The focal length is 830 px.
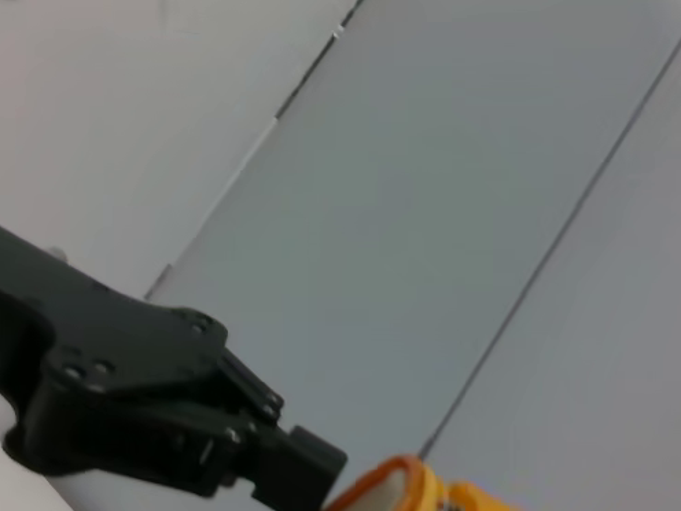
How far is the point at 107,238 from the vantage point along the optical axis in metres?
0.882

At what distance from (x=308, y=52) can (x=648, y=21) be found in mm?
385

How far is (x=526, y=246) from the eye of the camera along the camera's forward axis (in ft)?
2.055

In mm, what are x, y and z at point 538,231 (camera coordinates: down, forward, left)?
(-18, 627, -151)

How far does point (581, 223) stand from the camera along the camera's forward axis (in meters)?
0.610

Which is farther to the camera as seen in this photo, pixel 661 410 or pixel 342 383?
pixel 342 383

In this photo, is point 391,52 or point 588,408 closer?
point 588,408

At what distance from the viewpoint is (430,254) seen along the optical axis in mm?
676

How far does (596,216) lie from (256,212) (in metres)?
0.352

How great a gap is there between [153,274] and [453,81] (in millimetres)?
395

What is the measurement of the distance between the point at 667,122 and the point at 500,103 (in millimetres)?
149

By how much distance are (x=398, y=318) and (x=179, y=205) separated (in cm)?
34.9

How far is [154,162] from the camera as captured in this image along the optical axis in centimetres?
87.8

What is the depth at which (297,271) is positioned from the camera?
0.755 metres

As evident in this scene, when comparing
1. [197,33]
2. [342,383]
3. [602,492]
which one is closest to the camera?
[602,492]

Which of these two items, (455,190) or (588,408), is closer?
(588,408)

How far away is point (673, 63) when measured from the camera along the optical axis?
2.069 feet

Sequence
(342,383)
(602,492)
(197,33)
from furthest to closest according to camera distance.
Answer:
(197,33), (342,383), (602,492)

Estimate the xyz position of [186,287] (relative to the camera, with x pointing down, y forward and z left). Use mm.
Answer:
(32, 835, 153)

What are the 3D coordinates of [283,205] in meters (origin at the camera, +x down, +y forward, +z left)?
(-0.049, 0.810, 0.055)

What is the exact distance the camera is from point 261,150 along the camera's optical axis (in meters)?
0.874

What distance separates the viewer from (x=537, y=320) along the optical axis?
1.939 ft

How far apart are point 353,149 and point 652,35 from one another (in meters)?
0.281
